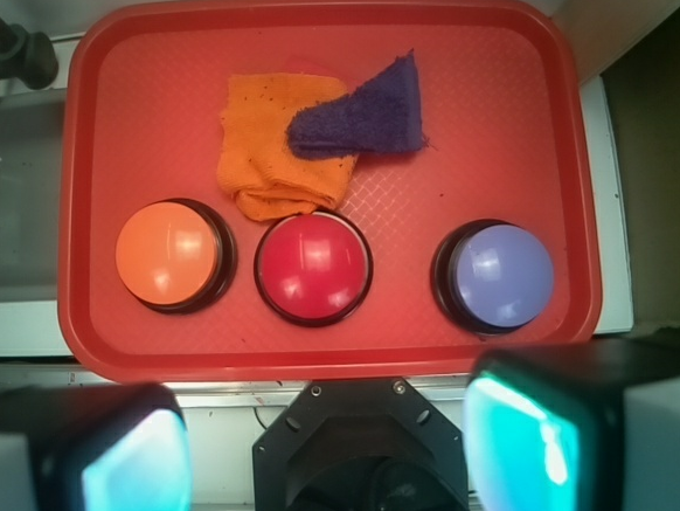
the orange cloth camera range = 0.290 m
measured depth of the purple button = 0.282 m
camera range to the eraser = no eraser in this image
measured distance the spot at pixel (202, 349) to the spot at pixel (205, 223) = 0.098 m
